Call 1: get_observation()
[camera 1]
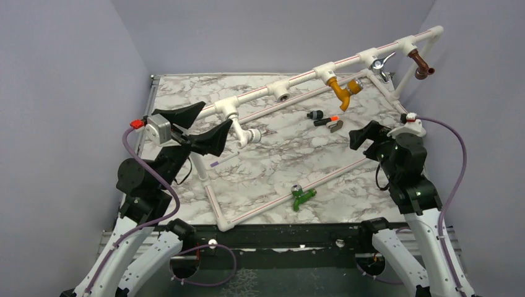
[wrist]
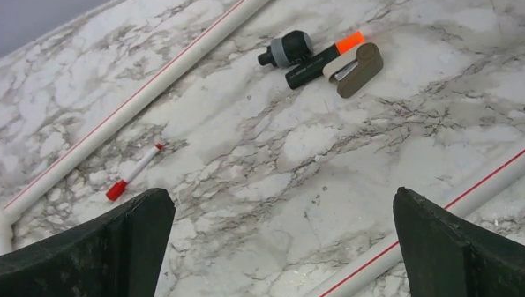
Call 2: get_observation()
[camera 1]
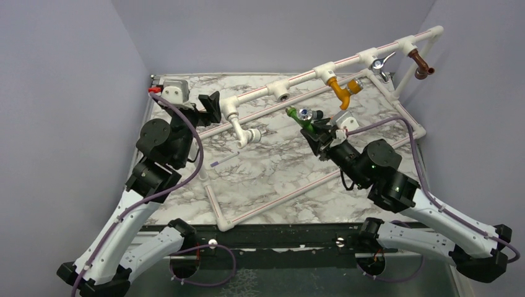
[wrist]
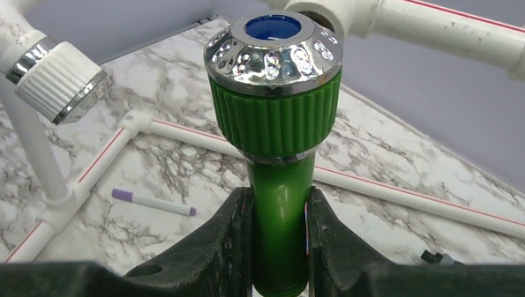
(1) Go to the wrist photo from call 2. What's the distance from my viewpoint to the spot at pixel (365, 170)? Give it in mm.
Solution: 649 millimeters.
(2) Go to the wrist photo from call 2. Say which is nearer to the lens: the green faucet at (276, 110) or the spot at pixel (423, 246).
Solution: The green faucet at (276, 110).
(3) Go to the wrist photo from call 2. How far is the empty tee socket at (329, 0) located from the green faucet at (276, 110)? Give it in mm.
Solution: 123 millimeters.
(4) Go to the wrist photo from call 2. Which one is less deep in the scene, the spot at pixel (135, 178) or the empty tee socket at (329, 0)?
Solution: The empty tee socket at (329, 0).
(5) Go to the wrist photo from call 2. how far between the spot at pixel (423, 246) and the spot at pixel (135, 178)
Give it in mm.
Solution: 446 millimeters.
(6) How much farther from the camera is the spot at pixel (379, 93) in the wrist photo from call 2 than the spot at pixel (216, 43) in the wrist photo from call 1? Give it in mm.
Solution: 210 millimeters.
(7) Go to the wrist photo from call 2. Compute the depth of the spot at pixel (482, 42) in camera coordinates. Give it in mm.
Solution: 204 millimeters.
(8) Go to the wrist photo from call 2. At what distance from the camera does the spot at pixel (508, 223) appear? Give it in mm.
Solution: 568 millimeters.
